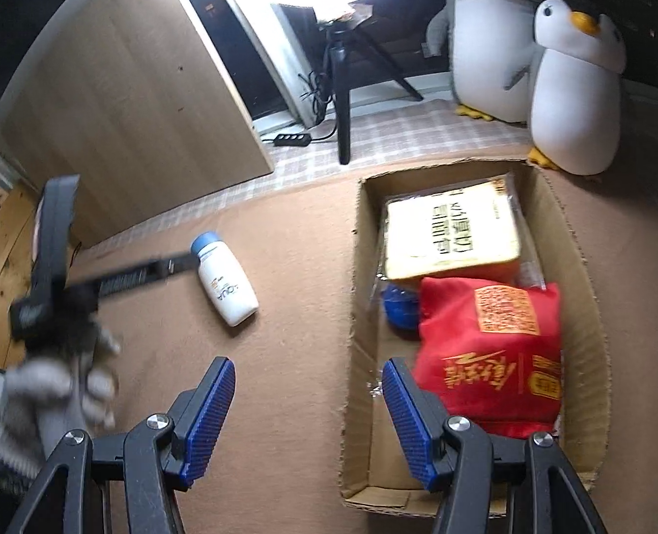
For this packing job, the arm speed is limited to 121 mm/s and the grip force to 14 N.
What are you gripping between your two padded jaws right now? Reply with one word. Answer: Nothing
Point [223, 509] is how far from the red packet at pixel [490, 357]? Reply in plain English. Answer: Roughly 0.258m in a straight line.
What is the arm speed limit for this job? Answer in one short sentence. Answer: The arm speed limit is 121 mm/s.
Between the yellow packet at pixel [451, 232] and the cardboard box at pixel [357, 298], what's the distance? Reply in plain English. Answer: Best guess: 0.083m.
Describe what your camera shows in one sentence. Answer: An open gripper faces a brown surface with a small white bottle and an open cardboard box holding a red packet and a yellow packet, while a gloved hand is at the left and penguin plush toys are in the background.
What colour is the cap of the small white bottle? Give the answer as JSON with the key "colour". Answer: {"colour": "blue"}
